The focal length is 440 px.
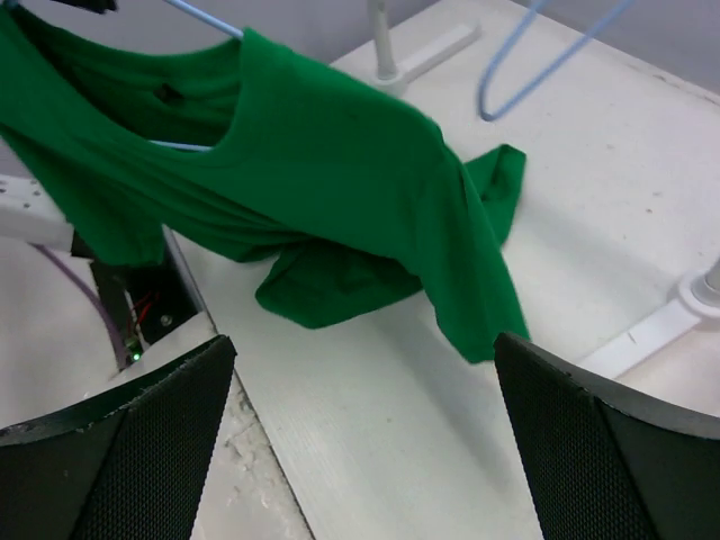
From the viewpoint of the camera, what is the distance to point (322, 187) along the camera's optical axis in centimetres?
30.4

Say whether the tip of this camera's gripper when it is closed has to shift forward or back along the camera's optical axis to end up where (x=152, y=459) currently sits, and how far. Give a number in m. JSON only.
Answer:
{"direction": "back", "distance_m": 0.059}

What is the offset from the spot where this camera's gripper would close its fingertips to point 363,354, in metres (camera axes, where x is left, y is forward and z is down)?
(0.004, 0.333, 0.067)

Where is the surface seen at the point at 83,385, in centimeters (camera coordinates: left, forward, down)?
(35.0, 53.7, 13.3)

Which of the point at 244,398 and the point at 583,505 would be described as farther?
the point at 244,398

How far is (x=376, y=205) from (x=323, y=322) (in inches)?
9.21

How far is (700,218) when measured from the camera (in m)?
0.48

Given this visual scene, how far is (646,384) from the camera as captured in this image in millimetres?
405

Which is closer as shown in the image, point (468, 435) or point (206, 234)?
point (468, 435)

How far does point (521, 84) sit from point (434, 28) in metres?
0.23

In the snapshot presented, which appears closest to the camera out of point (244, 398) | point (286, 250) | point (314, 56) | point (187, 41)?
point (244, 398)

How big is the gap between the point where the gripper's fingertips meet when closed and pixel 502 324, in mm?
158

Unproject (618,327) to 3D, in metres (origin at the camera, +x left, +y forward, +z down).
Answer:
(-0.249, 0.439, 0.051)

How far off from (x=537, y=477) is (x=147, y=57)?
30.3cm

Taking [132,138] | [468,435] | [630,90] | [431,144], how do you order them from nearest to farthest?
[431,144] → [132,138] → [468,435] → [630,90]

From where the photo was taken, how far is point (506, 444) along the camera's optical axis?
406mm

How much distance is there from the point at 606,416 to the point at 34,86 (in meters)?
0.37

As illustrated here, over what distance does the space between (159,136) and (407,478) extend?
35.7cm

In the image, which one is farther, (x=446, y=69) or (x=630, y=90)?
(x=446, y=69)

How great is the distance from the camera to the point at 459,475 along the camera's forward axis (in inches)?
15.78

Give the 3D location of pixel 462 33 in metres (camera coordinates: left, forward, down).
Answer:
(-0.154, 0.722, -0.401)

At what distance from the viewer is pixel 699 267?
45.3cm

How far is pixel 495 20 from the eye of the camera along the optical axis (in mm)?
755

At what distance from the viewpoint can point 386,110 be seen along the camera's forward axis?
0.763 feet

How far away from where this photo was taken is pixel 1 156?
2.199 ft

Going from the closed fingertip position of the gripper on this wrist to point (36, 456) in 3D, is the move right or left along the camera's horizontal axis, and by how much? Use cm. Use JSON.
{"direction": "left", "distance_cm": 4.4}

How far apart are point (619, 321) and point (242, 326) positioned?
41.6 cm
